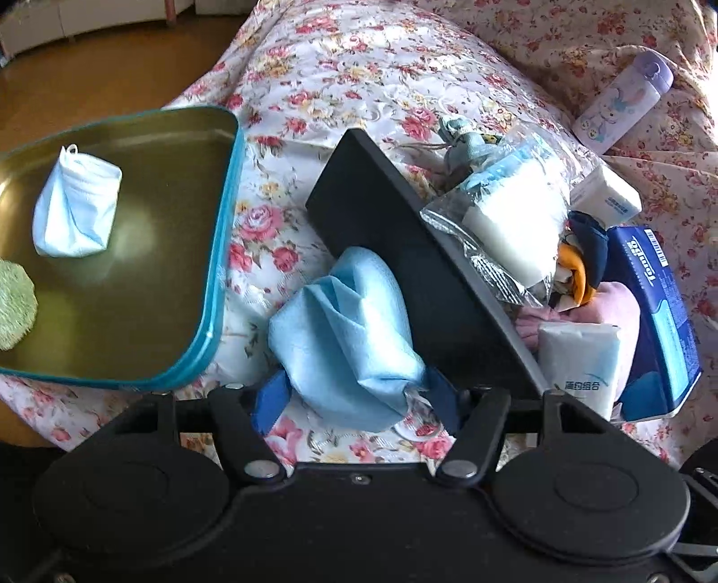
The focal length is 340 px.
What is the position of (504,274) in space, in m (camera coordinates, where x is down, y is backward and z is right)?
(-0.009, -0.160, 0.071)

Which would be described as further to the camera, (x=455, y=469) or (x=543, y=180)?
(x=543, y=180)

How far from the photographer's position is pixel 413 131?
0.273m

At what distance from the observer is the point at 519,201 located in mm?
161

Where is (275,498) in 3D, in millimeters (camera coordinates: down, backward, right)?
(39, -52, -16)

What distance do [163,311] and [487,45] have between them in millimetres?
648

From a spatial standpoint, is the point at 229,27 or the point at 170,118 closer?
the point at 170,118

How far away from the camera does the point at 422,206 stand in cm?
15.5

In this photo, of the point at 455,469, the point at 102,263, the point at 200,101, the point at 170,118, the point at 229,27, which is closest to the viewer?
the point at 455,469

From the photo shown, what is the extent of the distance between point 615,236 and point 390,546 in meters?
0.273

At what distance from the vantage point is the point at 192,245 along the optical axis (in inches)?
7.89

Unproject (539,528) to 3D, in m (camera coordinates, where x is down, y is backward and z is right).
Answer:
(0.040, -0.040, 0.030)

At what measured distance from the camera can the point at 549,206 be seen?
0.173 metres

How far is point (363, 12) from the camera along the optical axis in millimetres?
374

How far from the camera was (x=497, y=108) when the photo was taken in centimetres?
31.7

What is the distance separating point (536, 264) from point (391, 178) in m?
0.087

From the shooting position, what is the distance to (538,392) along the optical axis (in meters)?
0.134

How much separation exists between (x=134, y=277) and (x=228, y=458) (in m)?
0.181

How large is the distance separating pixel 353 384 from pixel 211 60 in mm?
1211

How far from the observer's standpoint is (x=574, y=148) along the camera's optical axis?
34.4cm

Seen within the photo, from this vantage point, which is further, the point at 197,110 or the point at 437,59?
the point at 437,59

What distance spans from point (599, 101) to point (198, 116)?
0.487m

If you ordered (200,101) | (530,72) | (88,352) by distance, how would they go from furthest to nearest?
(530,72) → (200,101) → (88,352)
